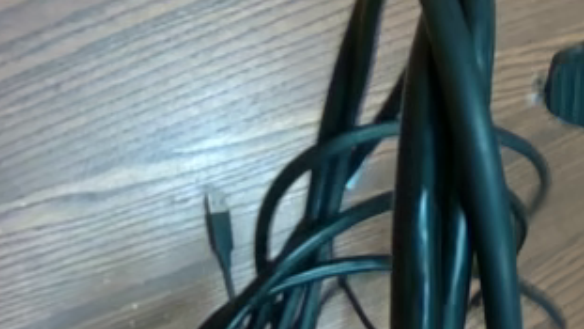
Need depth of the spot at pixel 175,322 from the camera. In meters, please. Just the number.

0.402

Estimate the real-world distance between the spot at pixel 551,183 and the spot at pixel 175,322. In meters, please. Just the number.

0.300

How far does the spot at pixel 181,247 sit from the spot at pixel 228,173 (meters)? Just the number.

0.057

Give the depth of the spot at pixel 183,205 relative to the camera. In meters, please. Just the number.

0.415

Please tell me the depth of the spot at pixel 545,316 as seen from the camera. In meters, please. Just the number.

0.447

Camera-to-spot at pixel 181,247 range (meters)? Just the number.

0.411

